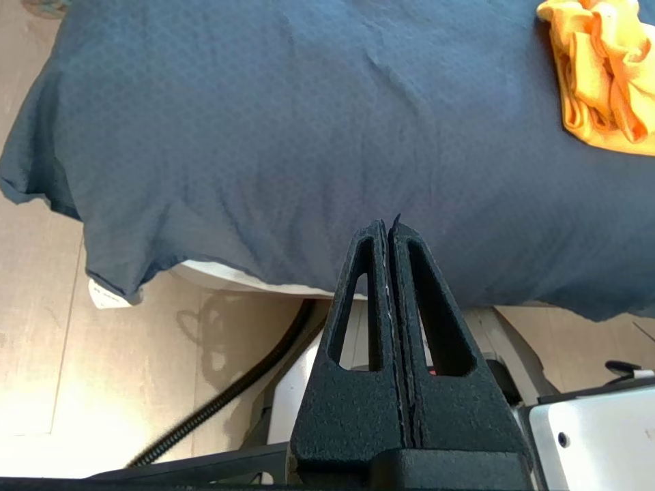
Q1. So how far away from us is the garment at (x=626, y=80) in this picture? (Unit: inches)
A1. 14.2

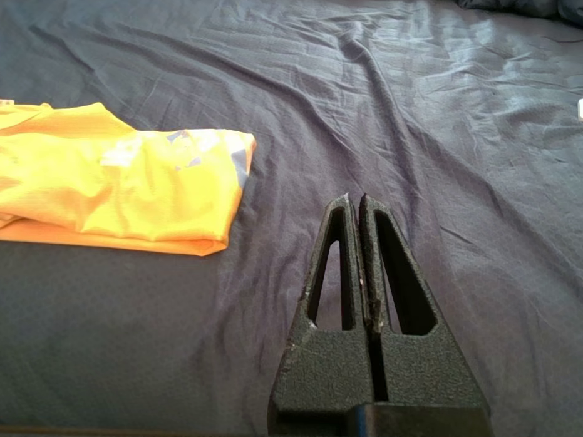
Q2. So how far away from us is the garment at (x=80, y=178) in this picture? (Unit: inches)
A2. 14.2

